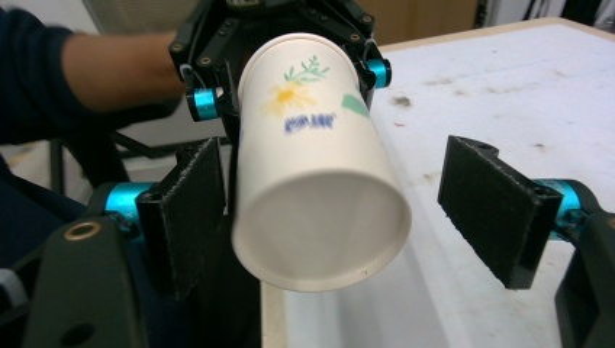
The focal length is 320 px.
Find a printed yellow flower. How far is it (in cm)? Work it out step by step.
Location: (290, 93)
Opposite edges: (264, 106), (308, 89)
Size in the image = sqrt((308 - 264)**2 + (106 - 89)**2) = 47 px
Actual size ~ 1.5 cm
Depth = focal length * actual size / size in the image = 320 * 1.5 / 47 = 10.2 cm
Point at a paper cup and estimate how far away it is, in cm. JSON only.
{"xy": [321, 229], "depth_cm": 8.4}
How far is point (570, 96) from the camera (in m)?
0.36
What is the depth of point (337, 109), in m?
0.09
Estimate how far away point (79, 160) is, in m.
0.44
